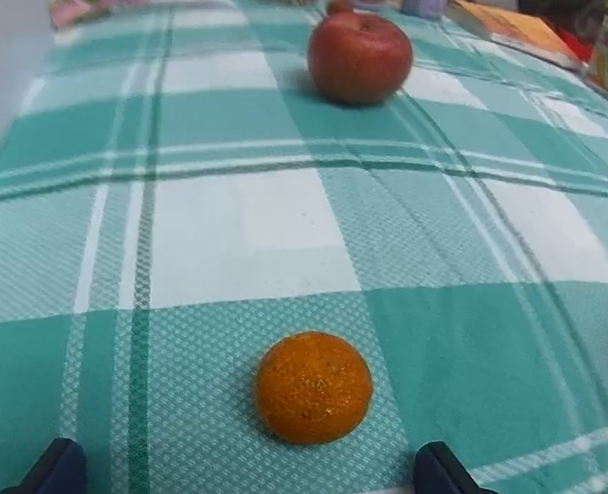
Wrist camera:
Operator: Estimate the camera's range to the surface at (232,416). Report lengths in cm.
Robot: 11
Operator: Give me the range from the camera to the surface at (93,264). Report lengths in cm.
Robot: 15
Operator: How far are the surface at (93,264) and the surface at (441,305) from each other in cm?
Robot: 13
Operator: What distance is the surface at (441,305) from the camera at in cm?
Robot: 16
